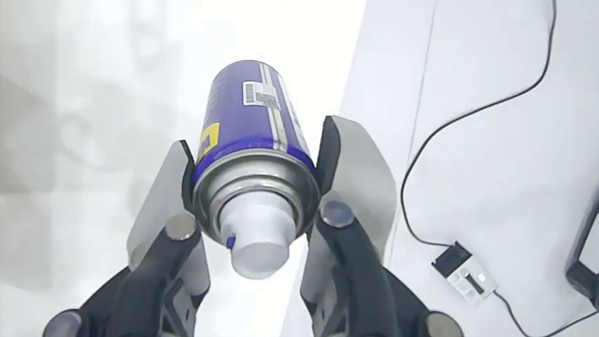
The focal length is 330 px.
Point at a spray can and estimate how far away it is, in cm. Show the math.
Location: (255, 185)
Edge pixels: (193, 190), (307, 149)
Apparent size = √((307 - 193)² + (190 - 149)²) = 121 px
Actual size ≈ 3.8 cm
Depth = focal length × actual size / apparent size = 330 × 3.8 / 121 = 10.4 cm
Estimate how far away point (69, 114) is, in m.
0.306
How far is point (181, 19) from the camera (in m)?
0.297
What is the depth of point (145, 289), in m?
0.071
